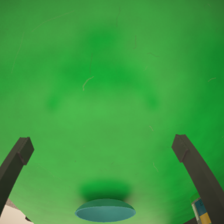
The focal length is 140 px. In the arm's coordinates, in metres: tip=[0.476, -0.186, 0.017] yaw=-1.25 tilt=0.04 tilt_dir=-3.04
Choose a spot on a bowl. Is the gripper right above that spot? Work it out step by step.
Bowl: at (105, 212)
Where the gripper would land: (102, 121)
Error right in the image ~ 0.004 m
Error up in the image ~ -0.222 m
Image right, in the arm's axes = (cos(yaw), sin(yaw)) = (cos(-1.25), sin(-1.25)) = (0.315, -0.949)
Image up, in the arm's axes = (-sin(yaw), cos(yaw)) = (0.949, 0.315)
Move = error right * image right + error up * image up = 0.004 * (0.315, -0.949) + (-0.222) * (0.949, 0.315) = (-0.209, -0.074) m
New position = tip + move = (0.476, -0.186) + (-0.209, -0.074) = (0.267, -0.260) m
Distance to move = sqrt((-0.209)**2 + (-0.074)**2) = 0.222 m
Lined up (within 0.02 m)? 0.222 >= 0.02, so no
